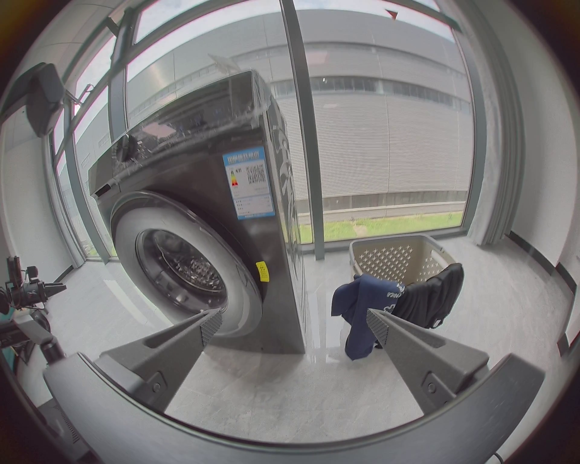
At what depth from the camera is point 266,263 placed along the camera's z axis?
1.013 feet

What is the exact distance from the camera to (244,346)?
53.4 cm

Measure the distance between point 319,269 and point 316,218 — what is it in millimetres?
332

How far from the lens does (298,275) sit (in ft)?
1.432

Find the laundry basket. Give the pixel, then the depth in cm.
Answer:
(401, 259), 62.4 cm

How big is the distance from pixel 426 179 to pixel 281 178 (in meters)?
1.270

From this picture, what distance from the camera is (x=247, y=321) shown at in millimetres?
350

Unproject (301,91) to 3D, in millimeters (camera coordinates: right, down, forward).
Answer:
(57, -706, 631)

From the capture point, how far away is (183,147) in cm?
20.6

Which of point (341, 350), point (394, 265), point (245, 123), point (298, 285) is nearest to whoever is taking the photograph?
point (245, 123)

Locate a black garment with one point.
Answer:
[432, 295]

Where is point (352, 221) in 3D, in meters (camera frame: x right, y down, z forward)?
(0.465, -0.073, 1.125)

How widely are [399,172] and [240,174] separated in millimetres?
1147

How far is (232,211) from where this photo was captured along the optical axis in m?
0.260

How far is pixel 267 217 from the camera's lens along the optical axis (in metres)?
0.262

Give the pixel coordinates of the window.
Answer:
(392, 150)

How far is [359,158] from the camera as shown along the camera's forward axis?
92.1 centimetres

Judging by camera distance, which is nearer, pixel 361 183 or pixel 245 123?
pixel 245 123

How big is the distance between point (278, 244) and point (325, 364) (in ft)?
1.818

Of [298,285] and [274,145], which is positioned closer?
[274,145]

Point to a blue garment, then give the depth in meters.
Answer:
(363, 306), 0.398 meters
